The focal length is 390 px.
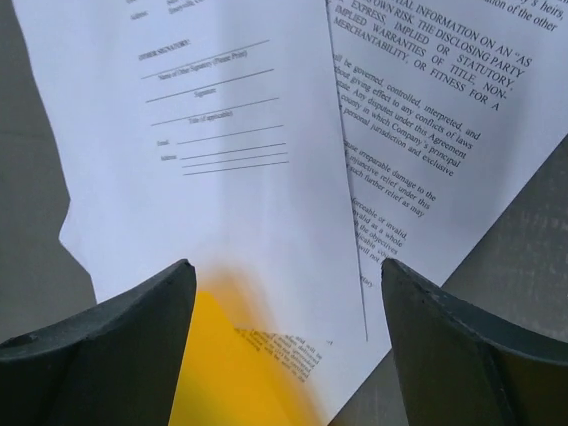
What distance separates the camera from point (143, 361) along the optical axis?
0.098 metres

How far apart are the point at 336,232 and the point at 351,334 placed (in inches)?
2.17

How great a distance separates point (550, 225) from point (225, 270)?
16.3 cm

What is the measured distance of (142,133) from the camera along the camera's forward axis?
0.234 metres

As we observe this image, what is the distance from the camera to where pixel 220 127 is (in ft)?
0.677

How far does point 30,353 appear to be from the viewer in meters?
0.066

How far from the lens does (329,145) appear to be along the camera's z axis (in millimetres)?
181

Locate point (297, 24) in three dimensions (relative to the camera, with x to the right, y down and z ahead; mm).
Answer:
(6, -84, 174)

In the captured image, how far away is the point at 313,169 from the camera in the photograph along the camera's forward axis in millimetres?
188

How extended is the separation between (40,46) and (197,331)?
0.208 meters

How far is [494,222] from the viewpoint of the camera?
15.7 cm

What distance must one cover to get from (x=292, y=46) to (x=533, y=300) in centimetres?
15.1

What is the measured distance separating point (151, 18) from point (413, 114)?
14.7 centimetres

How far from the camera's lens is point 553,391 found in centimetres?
5.1

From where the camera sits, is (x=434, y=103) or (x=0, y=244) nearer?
(x=434, y=103)

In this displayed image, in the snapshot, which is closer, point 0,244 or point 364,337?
point 364,337

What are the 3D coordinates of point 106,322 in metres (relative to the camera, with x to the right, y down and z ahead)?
(-0.039, 0.024, 0.087)

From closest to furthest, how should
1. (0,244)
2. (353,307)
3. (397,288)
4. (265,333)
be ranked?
(397,288) → (353,307) → (265,333) → (0,244)

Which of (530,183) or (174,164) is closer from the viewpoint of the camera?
(530,183)

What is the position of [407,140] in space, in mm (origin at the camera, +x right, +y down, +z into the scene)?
(52, -31, 164)

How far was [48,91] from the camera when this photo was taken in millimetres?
263

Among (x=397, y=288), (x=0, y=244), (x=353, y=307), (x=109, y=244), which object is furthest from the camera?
(x=0, y=244)

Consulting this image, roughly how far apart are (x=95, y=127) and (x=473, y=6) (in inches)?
8.66
